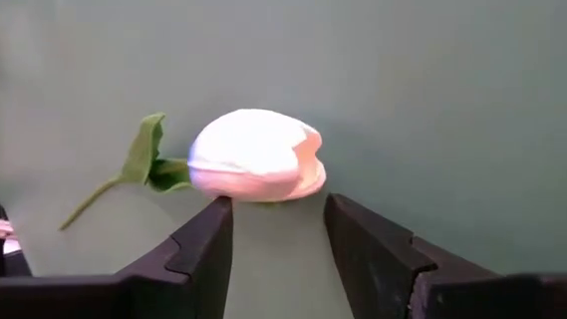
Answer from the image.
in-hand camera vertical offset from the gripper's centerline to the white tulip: 0.020 m up
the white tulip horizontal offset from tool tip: 0.011 m left
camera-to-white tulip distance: 0.098 m
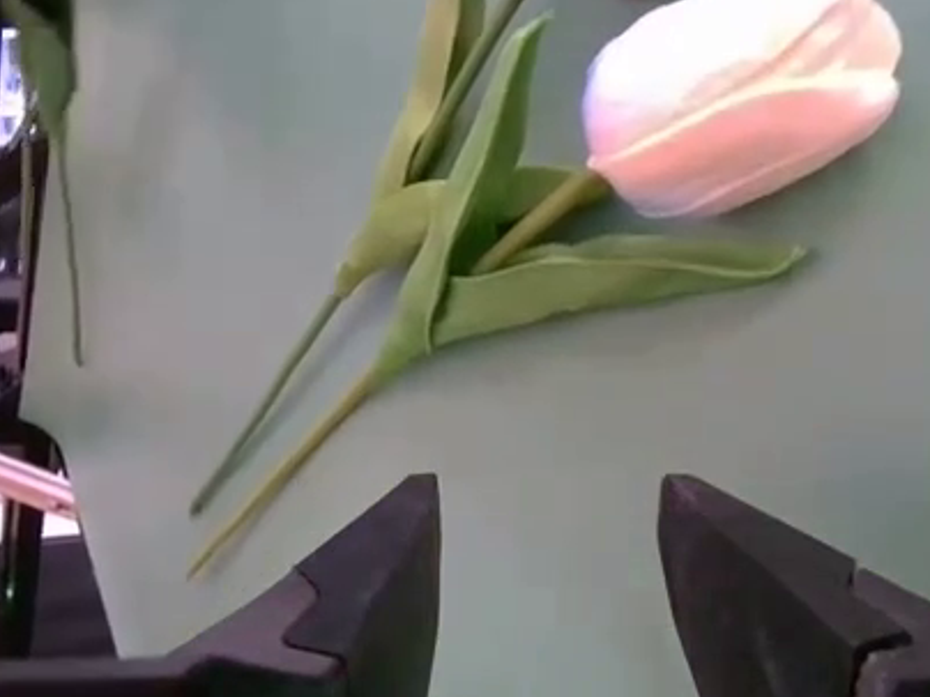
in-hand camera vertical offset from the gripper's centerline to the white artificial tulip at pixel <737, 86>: 0.057 m up
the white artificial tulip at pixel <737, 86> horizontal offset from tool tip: 0.023 m right
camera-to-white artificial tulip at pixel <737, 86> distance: 0.105 m
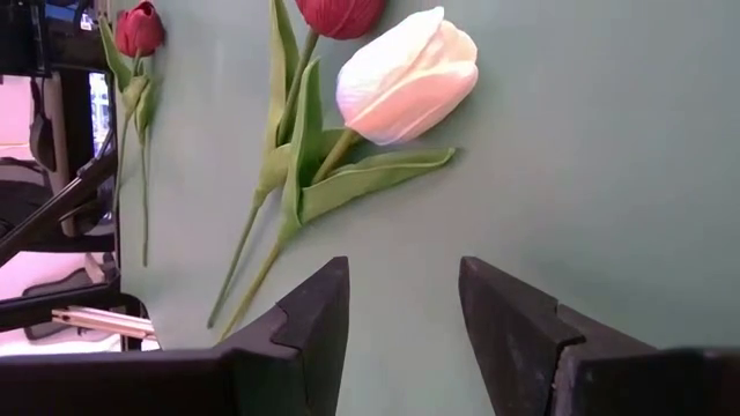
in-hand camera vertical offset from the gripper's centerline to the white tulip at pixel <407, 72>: 0.054 m up
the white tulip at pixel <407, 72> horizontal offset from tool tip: 0.002 m left
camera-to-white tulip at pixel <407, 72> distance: 0.108 m
